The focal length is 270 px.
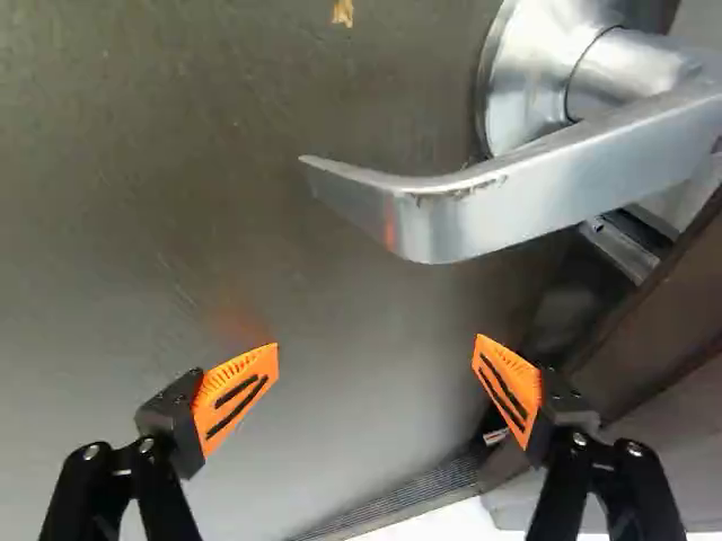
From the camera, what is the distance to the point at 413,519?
0.797 m

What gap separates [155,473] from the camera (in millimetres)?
90

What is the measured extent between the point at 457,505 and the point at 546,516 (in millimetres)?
966

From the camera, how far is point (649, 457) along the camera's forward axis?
9.4 centimetres

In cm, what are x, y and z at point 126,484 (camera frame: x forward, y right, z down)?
(10.0, -9.3, 7.7)

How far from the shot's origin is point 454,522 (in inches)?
30.69

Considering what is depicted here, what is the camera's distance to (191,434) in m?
0.109

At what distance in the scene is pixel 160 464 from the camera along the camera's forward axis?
0.304ft

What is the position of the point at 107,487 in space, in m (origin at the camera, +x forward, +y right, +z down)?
(0.089, -0.091, 0.071)

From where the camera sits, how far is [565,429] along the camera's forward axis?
0.361ft

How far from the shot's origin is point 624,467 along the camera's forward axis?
0.094 metres

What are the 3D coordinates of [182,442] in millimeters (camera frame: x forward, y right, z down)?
(104, -73, 62)

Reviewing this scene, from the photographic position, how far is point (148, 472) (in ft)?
0.303
